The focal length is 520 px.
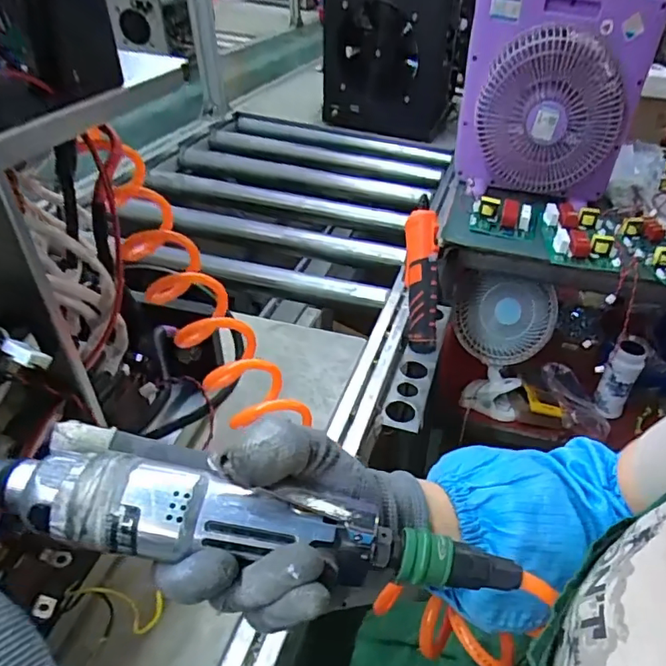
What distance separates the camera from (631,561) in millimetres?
213

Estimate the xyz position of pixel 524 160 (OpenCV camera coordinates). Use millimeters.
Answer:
(370, -317, 1006)

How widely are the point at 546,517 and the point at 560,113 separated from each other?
33.61 inches

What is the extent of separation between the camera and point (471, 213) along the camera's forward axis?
0.964m

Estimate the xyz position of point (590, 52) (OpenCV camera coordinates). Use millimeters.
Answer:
(433, -453, 889)

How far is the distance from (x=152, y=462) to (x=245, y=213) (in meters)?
0.974

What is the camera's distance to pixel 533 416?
1.073 m

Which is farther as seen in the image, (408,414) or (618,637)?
(408,414)

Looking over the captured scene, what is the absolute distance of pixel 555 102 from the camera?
0.925 metres

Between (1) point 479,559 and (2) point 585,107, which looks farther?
(2) point 585,107

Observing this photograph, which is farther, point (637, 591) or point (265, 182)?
point (265, 182)

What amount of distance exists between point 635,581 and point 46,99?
431 millimetres

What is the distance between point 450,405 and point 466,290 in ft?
0.984

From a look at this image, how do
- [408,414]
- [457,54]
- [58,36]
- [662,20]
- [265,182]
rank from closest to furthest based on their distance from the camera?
[58,36] → [408,414] → [662,20] → [265,182] → [457,54]

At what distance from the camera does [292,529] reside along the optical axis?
0.225 meters

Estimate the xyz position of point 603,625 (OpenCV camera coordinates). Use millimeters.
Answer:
(124, 134, 207)

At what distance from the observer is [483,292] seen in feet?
3.308

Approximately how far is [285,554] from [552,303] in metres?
0.927

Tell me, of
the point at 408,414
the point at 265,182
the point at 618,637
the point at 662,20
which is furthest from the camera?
the point at 265,182

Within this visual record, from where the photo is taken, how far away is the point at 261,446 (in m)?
0.219

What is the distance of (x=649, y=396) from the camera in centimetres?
112.5

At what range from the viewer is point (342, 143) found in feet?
4.715

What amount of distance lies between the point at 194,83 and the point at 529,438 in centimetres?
120.2
